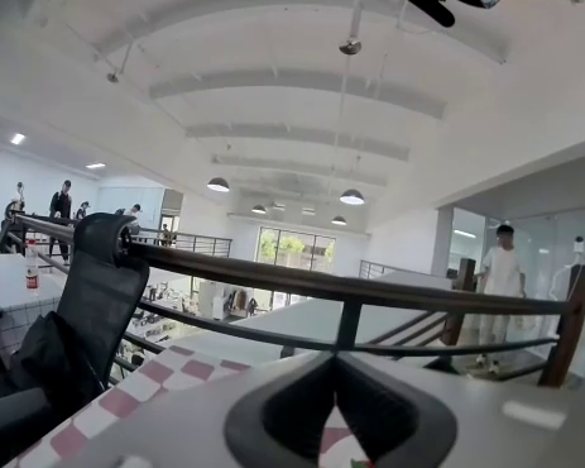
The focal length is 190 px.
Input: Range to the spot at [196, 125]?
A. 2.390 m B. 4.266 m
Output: B. 4.266 m
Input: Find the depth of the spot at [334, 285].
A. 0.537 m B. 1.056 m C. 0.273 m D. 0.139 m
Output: A. 0.537 m
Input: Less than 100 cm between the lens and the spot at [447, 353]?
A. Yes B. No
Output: A. Yes
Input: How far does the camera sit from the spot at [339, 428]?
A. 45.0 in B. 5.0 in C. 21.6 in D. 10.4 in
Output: D. 10.4 in
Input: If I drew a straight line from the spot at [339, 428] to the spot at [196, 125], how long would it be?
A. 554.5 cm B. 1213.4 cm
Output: A. 554.5 cm
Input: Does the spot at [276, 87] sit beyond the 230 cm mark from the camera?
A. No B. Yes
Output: B. Yes
